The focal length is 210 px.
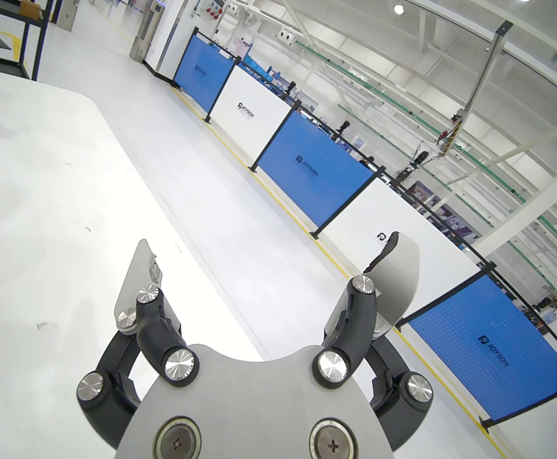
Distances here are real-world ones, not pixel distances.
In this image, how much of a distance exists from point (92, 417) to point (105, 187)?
0.453 metres

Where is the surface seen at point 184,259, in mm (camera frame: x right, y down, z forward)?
(-151, 68, 396)

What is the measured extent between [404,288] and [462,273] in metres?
2.607

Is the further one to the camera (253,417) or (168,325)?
(168,325)

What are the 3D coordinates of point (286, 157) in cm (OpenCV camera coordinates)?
(26.5, -81.7, 257.8)

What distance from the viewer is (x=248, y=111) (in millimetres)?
2759

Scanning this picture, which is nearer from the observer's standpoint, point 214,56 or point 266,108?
point 266,108

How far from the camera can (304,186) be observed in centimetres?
251.8

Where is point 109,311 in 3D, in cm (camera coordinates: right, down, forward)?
(-20.0, 11.5, 26.8)

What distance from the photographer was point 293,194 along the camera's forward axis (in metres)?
2.603

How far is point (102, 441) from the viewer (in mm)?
179

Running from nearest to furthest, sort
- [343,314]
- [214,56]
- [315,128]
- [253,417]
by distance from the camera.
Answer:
[253,417], [343,314], [315,128], [214,56]

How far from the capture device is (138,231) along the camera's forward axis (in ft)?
1.244

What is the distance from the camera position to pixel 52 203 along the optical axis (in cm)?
32.1

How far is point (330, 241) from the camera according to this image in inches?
96.28

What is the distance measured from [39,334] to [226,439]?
29.5 centimetres

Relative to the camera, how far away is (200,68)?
3191 millimetres

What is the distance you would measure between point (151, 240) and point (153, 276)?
316mm

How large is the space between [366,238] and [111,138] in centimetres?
231.4

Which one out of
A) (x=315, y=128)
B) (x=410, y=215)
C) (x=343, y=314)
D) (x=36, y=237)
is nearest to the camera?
(x=343, y=314)

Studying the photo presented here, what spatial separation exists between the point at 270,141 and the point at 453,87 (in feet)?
11.045

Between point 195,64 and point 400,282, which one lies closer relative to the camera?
point 400,282

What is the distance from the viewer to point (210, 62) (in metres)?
3.085
